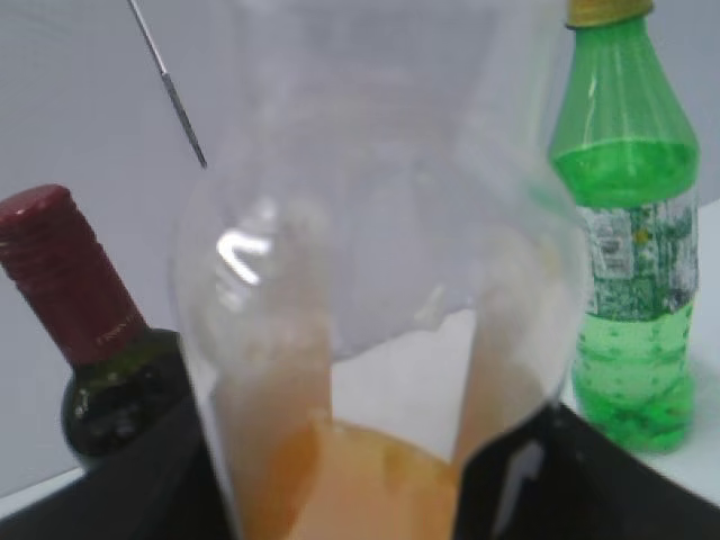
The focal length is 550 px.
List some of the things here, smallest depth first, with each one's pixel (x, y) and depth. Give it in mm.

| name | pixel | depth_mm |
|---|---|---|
| wine bottle | [128, 374] | 197 |
| green plastic bottle | [627, 151] | 225 |
| thin metal rod | [167, 80] | 320 |

